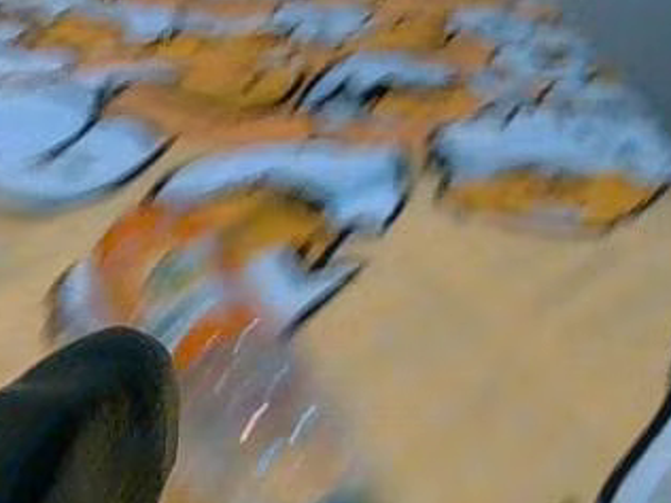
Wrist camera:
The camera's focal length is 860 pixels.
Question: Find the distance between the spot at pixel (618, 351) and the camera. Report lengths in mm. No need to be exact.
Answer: 358 mm.

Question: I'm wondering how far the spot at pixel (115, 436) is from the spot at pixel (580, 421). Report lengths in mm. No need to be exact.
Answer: 260 mm.

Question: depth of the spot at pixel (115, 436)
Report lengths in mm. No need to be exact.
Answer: 84 mm.

